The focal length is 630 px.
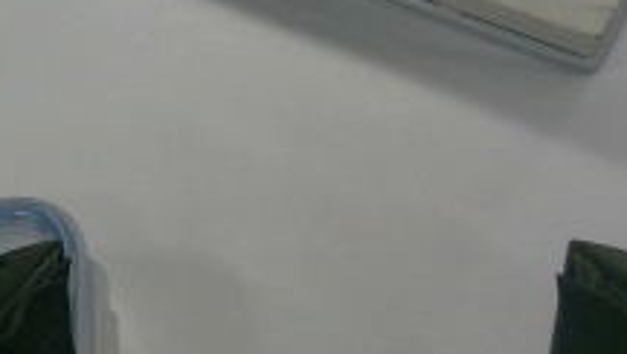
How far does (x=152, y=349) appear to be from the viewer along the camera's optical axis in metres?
0.181

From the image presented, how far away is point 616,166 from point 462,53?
71 millimetres

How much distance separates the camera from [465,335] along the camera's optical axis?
0.185 m

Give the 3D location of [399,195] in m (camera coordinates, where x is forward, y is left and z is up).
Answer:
(0.215, -0.028, -0.007)

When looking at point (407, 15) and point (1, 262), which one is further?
point (407, 15)

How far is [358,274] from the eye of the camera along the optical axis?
19.7 centimetres

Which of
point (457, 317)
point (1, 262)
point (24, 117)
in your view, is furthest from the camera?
point (24, 117)

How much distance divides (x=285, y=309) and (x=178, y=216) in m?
0.050

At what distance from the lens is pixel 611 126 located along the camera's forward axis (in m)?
0.233

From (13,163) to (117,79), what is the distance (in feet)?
0.174

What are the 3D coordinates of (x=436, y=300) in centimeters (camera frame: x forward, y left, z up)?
(19.2, -3.7, -3.8)

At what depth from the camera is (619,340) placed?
0.269 feet

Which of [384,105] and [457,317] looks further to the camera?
[384,105]

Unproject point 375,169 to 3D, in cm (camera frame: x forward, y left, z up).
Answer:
(22.2, -2.1, 0.2)

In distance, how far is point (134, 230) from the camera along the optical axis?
0.206 m

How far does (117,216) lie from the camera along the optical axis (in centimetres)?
21.0

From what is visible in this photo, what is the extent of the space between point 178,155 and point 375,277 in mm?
84

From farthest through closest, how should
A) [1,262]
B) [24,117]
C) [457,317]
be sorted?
[24,117]
[457,317]
[1,262]

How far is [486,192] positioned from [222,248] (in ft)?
0.294

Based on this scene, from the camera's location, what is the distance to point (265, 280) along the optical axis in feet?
0.641

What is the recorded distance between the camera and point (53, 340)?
0.084 m

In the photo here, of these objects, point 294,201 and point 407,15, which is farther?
point 407,15

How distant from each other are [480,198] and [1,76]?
19.2 centimetres
